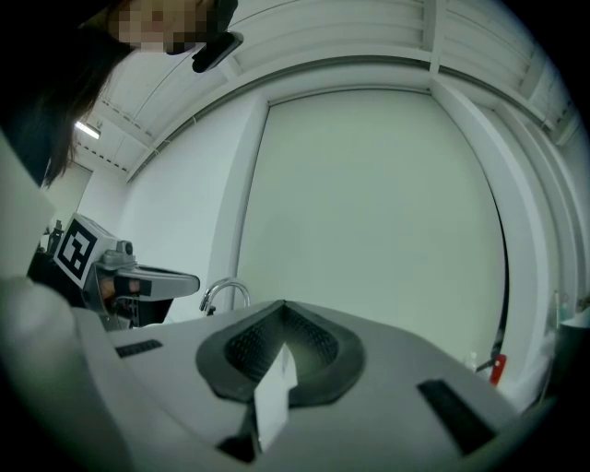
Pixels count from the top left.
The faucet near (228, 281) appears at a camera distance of 31 centimeters.
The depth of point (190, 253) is 60 centimeters.
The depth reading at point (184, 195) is 76 centimeters.
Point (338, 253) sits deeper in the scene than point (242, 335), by 49 centimeters.
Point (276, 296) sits 58 centimeters from the camera.
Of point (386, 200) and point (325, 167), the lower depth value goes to point (386, 200).
